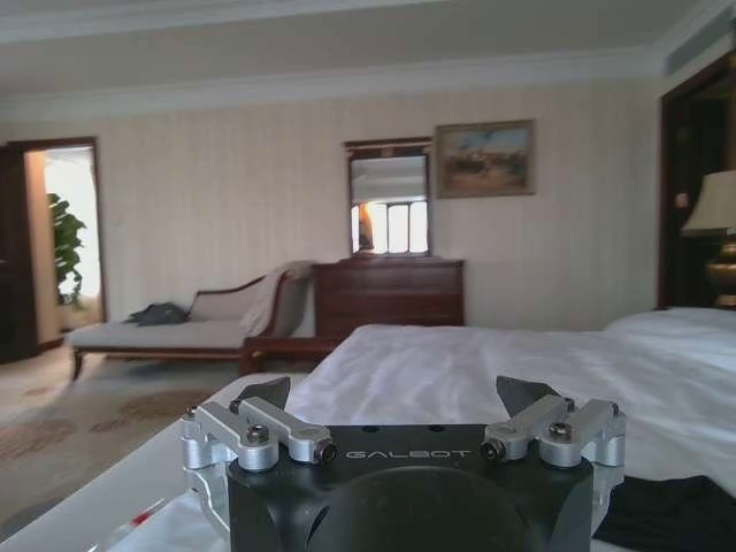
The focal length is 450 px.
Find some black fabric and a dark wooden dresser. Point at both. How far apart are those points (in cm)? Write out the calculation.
Black fabric: pixel (159, 313), depth ≈ 383.4 cm
Dark wooden dresser: pixel (359, 292), depth ≈ 344.8 cm
Gap in the image plane ≈ 171.6 cm
Depth gap = 383.4 - 344.8 = 38.6 cm
Distance = sqrt(gap in the image plane^2 + depth gap^2) = sqrt(171.6^2 + 38.6^2) = 175.9 cm
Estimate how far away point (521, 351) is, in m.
1.414
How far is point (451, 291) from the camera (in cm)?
336.5
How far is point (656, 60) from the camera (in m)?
3.479
